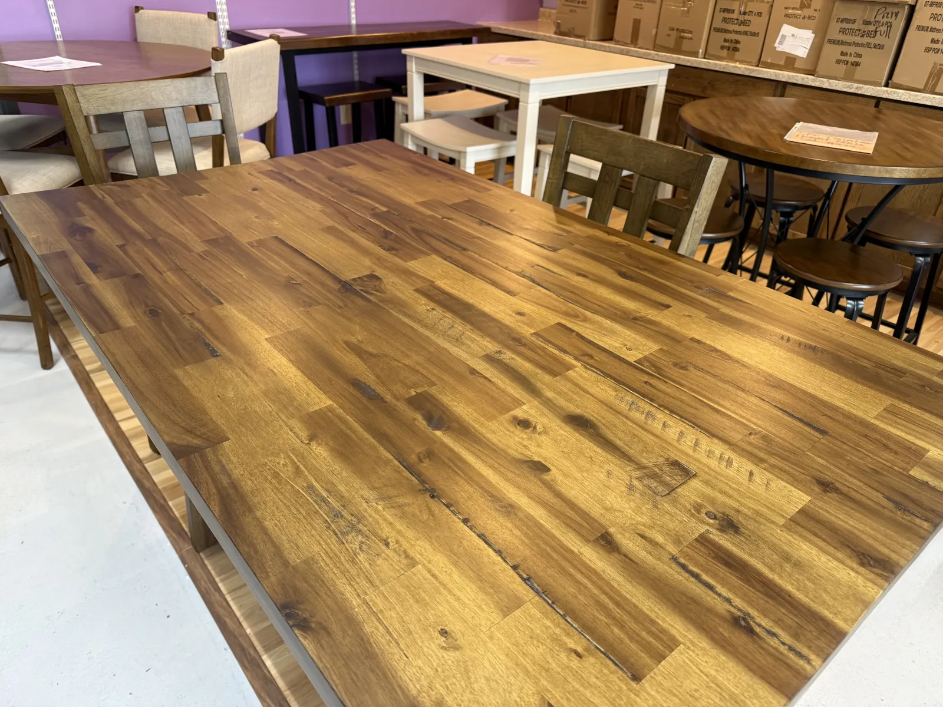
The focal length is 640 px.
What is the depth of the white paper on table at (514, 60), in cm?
271.7
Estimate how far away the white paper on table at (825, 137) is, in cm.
204.3
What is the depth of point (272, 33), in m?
3.592
